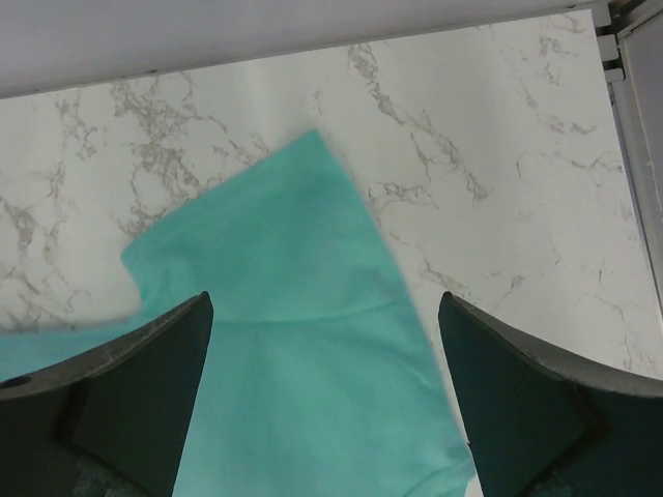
The estimated depth of the surface at [296, 388] from the camera is twenty-nine centimetres.
The z-distance from the camera to the surface at [38, 236] is twenty-seven centimetres.
The camera sees the surface at [92, 250] at a depth of twenty-seven centimetres.
The distance between the lens and the surface at [345, 317] is twenty-nine centimetres.
